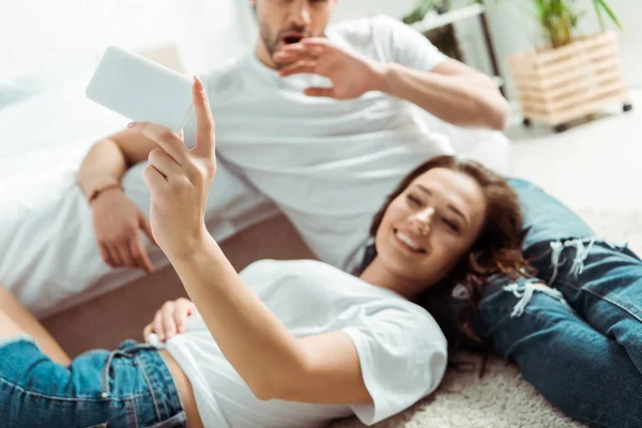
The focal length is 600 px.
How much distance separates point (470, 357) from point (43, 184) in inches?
34.7

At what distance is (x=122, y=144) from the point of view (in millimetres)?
1266

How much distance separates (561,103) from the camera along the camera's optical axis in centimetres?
251

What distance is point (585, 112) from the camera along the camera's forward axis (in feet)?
8.33

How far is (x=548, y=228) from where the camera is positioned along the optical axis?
110 cm

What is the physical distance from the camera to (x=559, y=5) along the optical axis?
245 centimetres

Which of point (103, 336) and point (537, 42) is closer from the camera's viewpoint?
point (103, 336)

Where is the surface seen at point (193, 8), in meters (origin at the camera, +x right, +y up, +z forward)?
(-0.53, 0.86, 2.51)

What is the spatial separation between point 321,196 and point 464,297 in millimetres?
384

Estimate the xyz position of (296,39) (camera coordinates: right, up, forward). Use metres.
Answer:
(-0.05, 0.39, 1.33)

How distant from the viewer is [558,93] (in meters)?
2.50

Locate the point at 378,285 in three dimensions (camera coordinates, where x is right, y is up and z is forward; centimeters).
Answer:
(10, -12, 104)

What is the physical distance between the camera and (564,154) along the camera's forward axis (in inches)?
87.7

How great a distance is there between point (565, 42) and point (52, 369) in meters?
2.39

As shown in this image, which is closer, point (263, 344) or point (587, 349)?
point (263, 344)

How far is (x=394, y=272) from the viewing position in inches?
39.8

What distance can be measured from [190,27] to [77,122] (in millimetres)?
902

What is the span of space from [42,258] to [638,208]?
137 centimetres

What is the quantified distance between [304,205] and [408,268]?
1.13ft

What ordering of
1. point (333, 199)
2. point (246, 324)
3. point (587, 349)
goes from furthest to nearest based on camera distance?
1. point (333, 199)
2. point (587, 349)
3. point (246, 324)

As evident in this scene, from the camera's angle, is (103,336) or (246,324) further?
(103,336)

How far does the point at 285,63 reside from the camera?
4.19ft

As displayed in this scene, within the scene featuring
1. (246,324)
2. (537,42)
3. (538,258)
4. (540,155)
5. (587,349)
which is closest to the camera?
(246,324)
